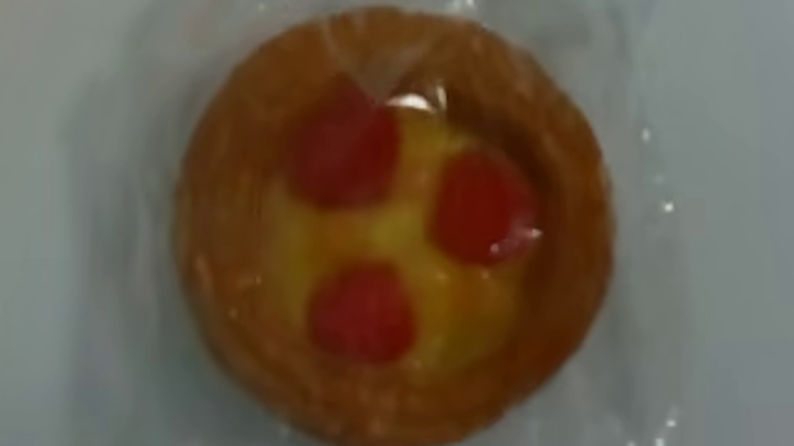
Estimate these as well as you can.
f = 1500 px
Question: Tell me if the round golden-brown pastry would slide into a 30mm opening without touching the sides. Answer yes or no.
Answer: No

